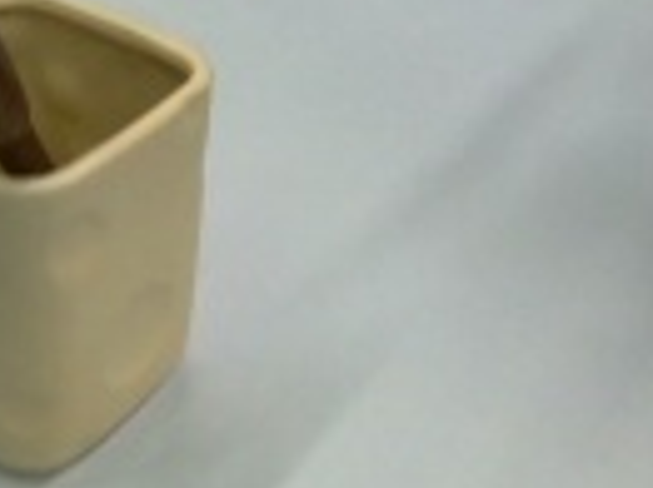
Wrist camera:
far object the spot at (x=191, y=7) vs the spot at (x=346, y=430): The spot at (x=191, y=7)
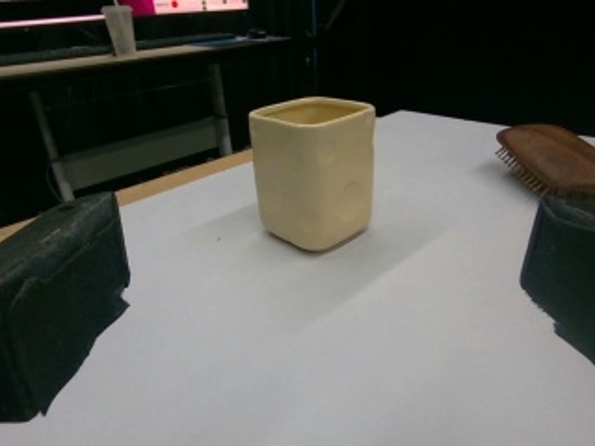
far object the spot at (x=408, y=300) vs the spot at (x=575, y=419): The spot at (x=408, y=300)
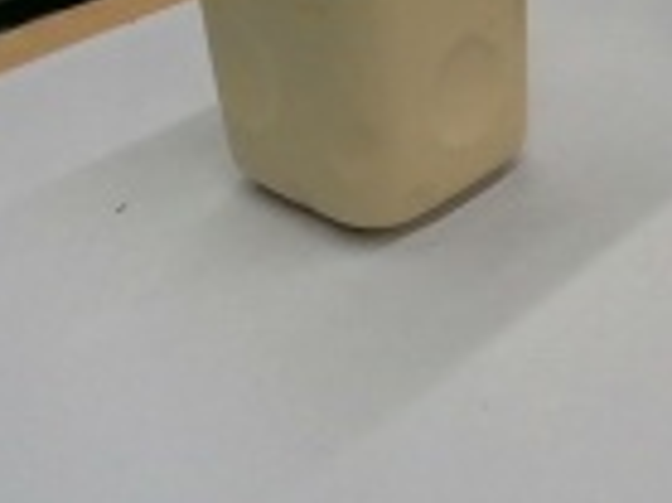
far object the spot at (x=12, y=423) vs the spot at (x=456, y=205): The spot at (x=456, y=205)
